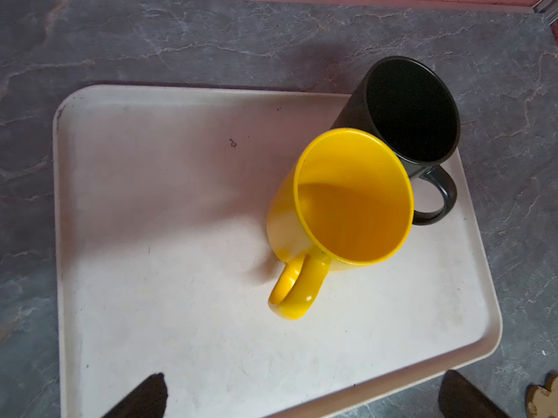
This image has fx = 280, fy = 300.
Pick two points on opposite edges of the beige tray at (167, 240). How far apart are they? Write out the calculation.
Actual span: about 38.9 cm
Edges: (57, 283), (489, 270)
Apparent span = sqrt((489 - 57)^2 + (283 - 270)^2) = 432 px
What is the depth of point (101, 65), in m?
0.236
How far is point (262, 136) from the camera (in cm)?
26.4
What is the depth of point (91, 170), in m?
0.215
